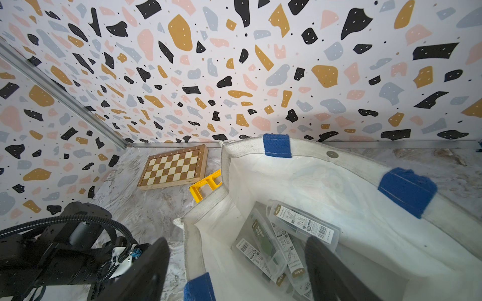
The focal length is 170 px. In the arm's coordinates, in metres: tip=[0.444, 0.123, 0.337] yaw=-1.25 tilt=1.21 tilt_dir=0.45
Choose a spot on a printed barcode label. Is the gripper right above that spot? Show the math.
Printed barcode label: pixel (285, 213)
Spot straight below the gripper: (288, 289)
Error right in the image ≈ 0.019 m
Error up in the image ≈ 0.113 m
Image right, in the arm's axes = (cos(yaw), sin(yaw)) = (cos(-1.25), sin(-1.25)) = (0.315, -0.949)
Image up, in the arm's axes = (-sin(yaw), cos(yaw)) = (0.949, 0.315)
Move = error right × image right + error up × image up = 0.019 × (0.315, -0.949) + 0.113 × (0.949, 0.315) = (0.113, 0.018) m
New position = tip + move = (0.444, 0.123) + (0.113, 0.018) = (0.557, 0.141) m
Distance to move = √(0.113² + 0.018²) = 0.114 m
Lined up (within 0.02 m)? 0.114 ≥ 0.02, so no
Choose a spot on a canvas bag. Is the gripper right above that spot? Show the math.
Canvas bag: pixel (409, 247)
Spot straight below the gripper: (288, 289)
Error right in the image ≈ 0.149 m
Error up in the image ≈ 0.025 m
Image right, in the arm's axes = (cos(yaw), sin(yaw)) = (cos(-1.25), sin(-1.25)) = (0.315, -0.949)
Image up, in the arm's axes = (-sin(yaw), cos(yaw)) = (0.949, 0.315)
Move = error right × image right + error up × image up = 0.149 × (0.315, -0.949) + 0.025 × (0.949, 0.315) = (0.071, -0.134) m
New position = tip + move = (0.444, 0.123) + (0.071, -0.134) = (0.515, -0.011) m
Distance to move = √(0.071² + (-0.134)²) = 0.152 m
Lined up (within 0.02 m)? 0.152 ≥ 0.02, so no
